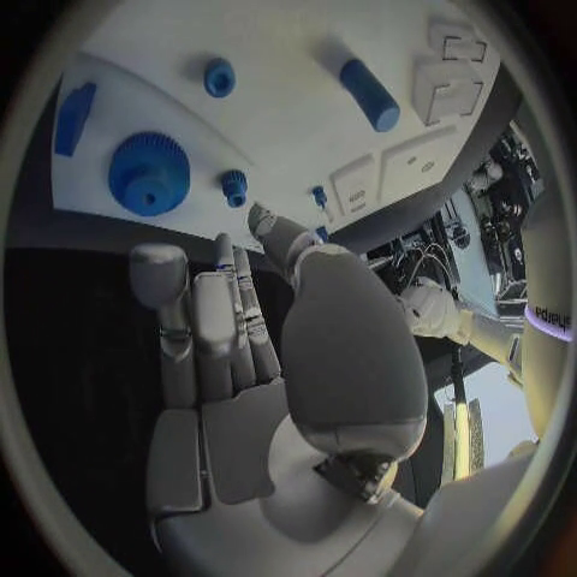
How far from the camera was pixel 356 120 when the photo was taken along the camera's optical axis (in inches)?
3.80

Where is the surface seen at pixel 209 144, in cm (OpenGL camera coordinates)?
(-5.1, 7.9, -8.7)

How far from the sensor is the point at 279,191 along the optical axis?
0.162 metres

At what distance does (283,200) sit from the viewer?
6.98 inches

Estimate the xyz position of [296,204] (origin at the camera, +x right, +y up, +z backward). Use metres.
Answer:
(0.015, 0.085, -0.194)

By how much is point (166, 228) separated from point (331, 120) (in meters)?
0.178

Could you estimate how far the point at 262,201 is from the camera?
16.7 centimetres

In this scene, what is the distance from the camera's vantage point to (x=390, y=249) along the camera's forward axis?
135.4cm

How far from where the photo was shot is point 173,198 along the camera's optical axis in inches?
3.67

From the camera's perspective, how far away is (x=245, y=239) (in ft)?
0.758

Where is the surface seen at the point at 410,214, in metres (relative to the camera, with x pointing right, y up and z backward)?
(0.346, 0.164, -0.348)

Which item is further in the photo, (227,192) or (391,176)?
(391,176)

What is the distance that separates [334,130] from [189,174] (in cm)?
11.5

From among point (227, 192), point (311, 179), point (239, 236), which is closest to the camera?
point (227, 192)

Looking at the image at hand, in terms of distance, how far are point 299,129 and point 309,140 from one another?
0.047 feet

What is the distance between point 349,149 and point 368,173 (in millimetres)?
46

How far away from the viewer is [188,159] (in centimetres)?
8.8

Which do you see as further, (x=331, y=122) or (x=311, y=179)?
(x=311, y=179)

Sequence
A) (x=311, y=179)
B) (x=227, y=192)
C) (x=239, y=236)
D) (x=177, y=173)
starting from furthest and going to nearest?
(x=239, y=236), (x=311, y=179), (x=227, y=192), (x=177, y=173)

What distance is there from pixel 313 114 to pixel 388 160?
11.1 centimetres

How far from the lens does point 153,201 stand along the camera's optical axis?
8.4 centimetres

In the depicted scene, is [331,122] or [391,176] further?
[391,176]

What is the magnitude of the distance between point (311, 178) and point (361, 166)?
56mm
